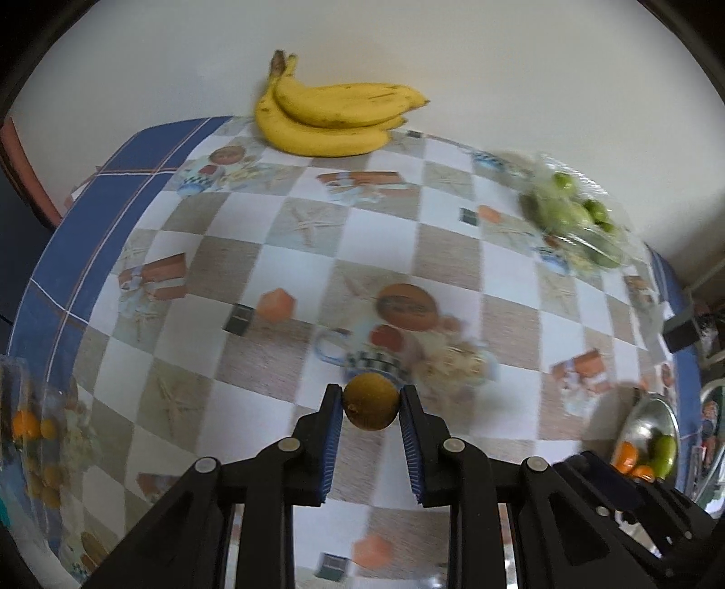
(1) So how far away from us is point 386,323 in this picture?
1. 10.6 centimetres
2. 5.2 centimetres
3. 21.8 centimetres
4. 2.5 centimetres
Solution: 3.
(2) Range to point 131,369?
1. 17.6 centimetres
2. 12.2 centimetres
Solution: 1.
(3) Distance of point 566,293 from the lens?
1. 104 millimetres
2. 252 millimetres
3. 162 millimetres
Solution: 2.
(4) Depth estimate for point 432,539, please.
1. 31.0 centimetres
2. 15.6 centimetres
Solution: 2.
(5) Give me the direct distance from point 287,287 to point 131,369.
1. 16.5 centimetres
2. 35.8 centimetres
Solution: 1.
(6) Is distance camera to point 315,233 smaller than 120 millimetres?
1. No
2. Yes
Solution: 1.
